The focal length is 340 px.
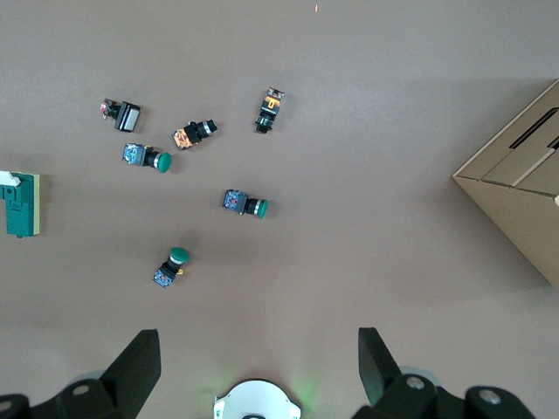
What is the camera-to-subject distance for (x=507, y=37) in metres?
0.579

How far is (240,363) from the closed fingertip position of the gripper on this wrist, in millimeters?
626

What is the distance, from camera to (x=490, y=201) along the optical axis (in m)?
0.564

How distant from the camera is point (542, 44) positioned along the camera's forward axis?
58.0cm

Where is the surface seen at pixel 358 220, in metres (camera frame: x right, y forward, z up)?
(0.149, 0.653, -0.018)

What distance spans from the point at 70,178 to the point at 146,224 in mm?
169

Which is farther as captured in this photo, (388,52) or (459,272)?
(459,272)

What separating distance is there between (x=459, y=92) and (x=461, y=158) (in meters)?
0.119

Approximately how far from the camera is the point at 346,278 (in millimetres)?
678

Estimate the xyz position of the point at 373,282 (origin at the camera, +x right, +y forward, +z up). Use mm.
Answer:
(184, 678, -144)

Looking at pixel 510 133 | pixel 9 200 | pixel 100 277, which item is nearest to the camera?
pixel 510 133

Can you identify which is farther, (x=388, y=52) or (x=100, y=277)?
(x=100, y=277)

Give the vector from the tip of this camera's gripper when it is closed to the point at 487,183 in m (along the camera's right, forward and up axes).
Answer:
(0.328, 0.352, 0.102)

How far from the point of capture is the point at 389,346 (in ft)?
2.318

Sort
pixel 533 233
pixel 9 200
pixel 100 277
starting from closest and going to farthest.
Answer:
pixel 533 233
pixel 9 200
pixel 100 277

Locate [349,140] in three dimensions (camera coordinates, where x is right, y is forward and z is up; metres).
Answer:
(0.126, 0.623, 0.130)

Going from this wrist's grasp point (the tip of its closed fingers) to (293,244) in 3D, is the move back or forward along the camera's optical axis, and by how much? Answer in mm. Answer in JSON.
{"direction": "forward", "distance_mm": 503}

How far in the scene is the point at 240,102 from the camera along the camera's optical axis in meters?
0.613

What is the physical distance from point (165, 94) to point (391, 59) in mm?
410

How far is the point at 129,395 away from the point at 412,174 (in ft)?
1.997

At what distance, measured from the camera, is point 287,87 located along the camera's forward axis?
60.6 centimetres

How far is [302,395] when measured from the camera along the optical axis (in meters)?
0.736

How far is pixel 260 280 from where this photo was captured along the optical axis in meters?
0.683

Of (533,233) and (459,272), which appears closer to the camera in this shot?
(533,233)

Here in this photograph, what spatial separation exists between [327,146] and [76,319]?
63.4 centimetres

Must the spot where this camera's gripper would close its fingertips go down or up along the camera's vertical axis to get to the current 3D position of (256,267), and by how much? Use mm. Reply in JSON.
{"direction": "down", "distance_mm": 54}

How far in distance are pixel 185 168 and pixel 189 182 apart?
0.089 feet
